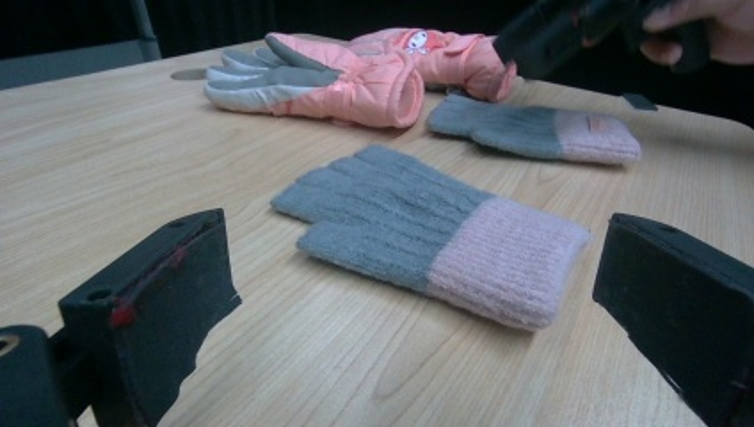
Let's figure out how wide the pale pink ribbed cuff at <504, 262> is.
[A] 26 millimetres
[B] 51 millimetres
B

The pink padded glove at <322, 84> or the pale pink ribbed cuff at <504, 262>, which one's closer?
[A] the pale pink ribbed cuff
[B] the pink padded glove
A

What's the 3D distance the pink padded glove at <322, 84> to the matching knit glove at <443, 239>?
[A] 413 millimetres
[B] 193 millimetres
B

